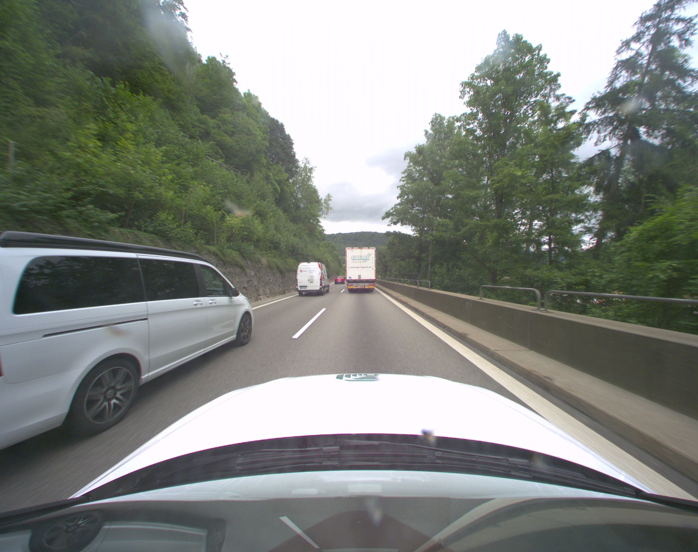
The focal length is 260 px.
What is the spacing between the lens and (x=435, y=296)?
34.8ft

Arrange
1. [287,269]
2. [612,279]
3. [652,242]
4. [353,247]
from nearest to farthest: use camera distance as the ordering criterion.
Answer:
[652,242] → [612,279] → [353,247] → [287,269]

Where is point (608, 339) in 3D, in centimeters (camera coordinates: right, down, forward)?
(323, 81, 330)

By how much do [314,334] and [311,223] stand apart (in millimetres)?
59440

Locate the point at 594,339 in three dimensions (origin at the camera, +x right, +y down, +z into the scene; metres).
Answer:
(3.22, 0.86, 3.48)

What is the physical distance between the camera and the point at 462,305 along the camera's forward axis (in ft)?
26.1

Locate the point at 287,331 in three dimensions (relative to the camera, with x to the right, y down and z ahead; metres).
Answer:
(-1.79, 1.53, 7.08)

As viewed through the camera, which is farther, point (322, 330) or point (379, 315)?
point (379, 315)

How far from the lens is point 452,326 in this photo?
6874 millimetres

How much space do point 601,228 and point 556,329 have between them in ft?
40.2

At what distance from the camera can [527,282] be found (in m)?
14.2

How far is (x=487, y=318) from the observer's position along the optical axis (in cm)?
640

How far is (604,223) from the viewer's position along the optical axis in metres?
12.3

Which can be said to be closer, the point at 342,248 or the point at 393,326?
the point at 393,326

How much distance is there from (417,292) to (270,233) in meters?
12.8

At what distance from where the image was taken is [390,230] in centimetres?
4078

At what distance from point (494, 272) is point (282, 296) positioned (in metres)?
17.4

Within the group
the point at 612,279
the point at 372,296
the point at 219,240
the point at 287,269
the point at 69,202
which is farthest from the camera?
the point at 287,269

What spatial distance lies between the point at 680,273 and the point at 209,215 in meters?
18.0

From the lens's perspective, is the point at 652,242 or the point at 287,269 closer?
the point at 652,242

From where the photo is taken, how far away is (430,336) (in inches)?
252

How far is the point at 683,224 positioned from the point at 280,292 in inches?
795

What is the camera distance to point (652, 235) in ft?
26.8
